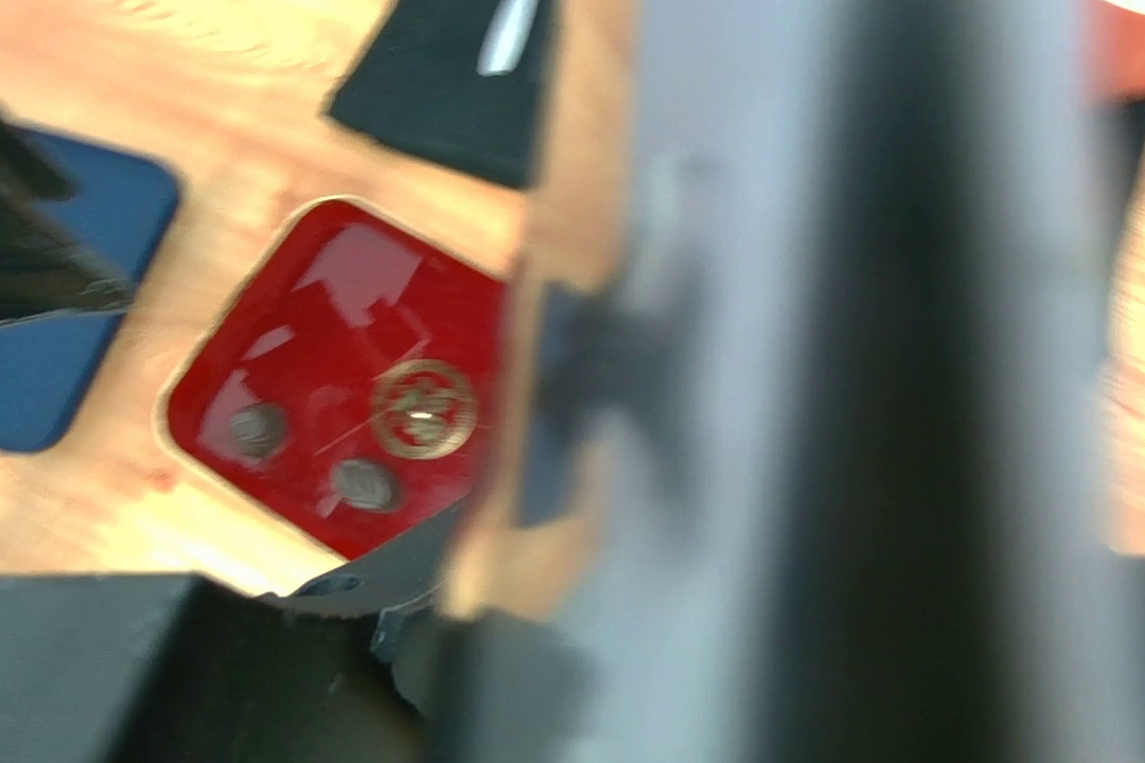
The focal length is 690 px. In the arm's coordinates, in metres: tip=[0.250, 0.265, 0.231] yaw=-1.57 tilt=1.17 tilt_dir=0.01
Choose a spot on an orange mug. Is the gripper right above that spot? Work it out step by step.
Orange mug: at (1142, 61)
Going straight down, the gripper lands at: (645, 531)
Error right in the picture ≈ 0.246 m
Error up in the picture ≈ 0.219 m
Picture right, in the arm's axes = (cos(yaw), sin(yaw)) = (cos(-1.57), sin(-1.57)) = (0.001, -1.000)
Picture up, in the arm's axes = (-sin(yaw), cos(yaw)) = (1.000, 0.001)
Move = error right × picture right + error up × picture up = 0.246 × (0.001, -1.000) + 0.219 × (1.000, 0.001) = (0.219, -0.246) m
Target = tip + move = (0.250, 0.265) + (0.219, -0.246) = (0.469, 0.019) m
Distance to move = √(0.219² + (-0.246)²) = 0.329 m
Lined up (within 0.02 m)? 0.329 ≥ 0.02, so no
